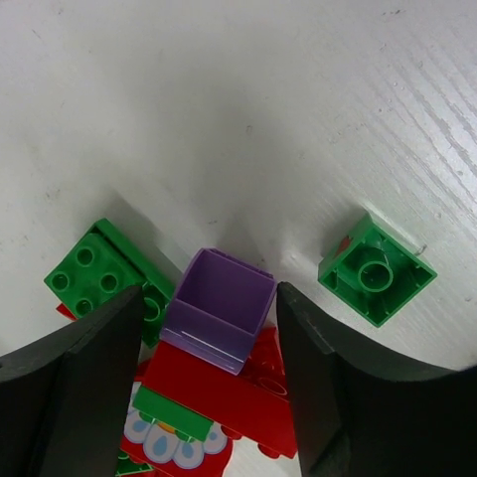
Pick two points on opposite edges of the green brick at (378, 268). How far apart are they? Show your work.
True size ≈ 3.0 cm
Endpoints: (348, 303), (400, 244)
Apparent size = √((400 − 348)² + (303 − 244)²) = 79 px
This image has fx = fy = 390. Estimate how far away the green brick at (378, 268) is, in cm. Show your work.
Distance = focal length × true size ÷ apparent size = 390 × 3.0 ÷ 79 = 14.8 cm
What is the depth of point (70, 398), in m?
0.077
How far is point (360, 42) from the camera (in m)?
0.147
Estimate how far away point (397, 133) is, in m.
0.154
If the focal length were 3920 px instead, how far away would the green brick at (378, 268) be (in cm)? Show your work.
Distance = focal length × true size ÷ apparent size = 3920 × 3.0 ÷ 79 = 148.9 cm
